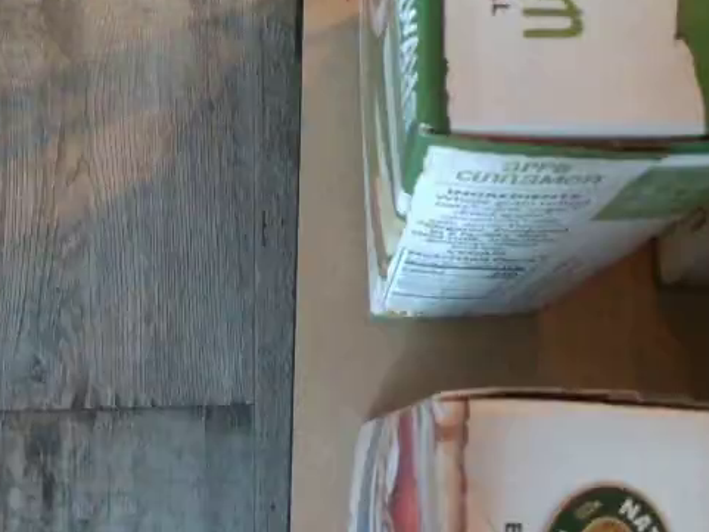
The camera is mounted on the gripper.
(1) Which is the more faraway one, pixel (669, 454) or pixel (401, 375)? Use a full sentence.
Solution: Of pixel (669, 454) and pixel (401, 375), the more distant from the viewpoint is pixel (401, 375).
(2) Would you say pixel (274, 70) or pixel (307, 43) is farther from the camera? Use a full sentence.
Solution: In terms of distance to the camera, between pixel (274, 70) and pixel (307, 43) the larger belongs to pixel (274, 70).
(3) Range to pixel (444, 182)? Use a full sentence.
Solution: Along the camera's viewing axis, pixel (444, 182) is 0.162 m out.
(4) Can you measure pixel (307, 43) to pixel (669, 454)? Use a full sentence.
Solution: The real-world distance between pixel (307, 43) and pixel (669, 454) is approximately 0.266 m.
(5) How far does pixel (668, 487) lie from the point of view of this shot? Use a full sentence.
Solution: The z-distance from the camera to pixel (668, 487) is 0.133 m.
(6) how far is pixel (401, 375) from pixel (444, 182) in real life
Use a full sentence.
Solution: A straight line from pixel (444, 182) to pixel (401, 375) would be 0.182 m long.
